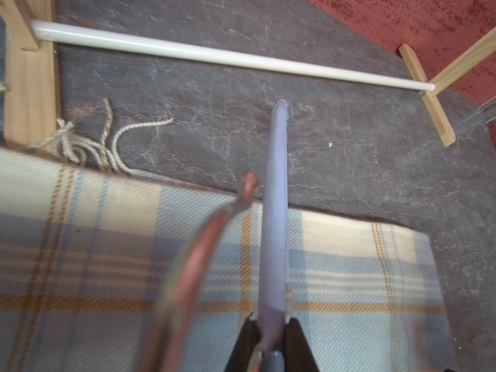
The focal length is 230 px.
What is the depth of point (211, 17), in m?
0.302
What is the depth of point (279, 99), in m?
0.301
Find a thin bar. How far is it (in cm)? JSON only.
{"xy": [49, 31], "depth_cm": 19.1}
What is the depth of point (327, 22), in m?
0.412
